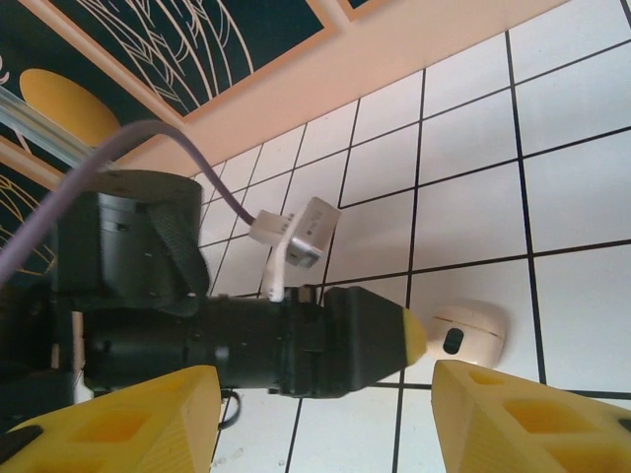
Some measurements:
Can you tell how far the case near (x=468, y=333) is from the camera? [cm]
Around 27.0 centimeters
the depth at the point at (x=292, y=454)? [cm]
Around 33.3 centimeters
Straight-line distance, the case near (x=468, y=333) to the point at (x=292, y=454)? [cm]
Around 18.5 centimeters
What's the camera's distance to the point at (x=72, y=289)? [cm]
Around 17.2 centimeters
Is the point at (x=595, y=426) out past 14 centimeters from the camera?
No
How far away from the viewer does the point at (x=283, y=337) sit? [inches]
Around 8.6 inches
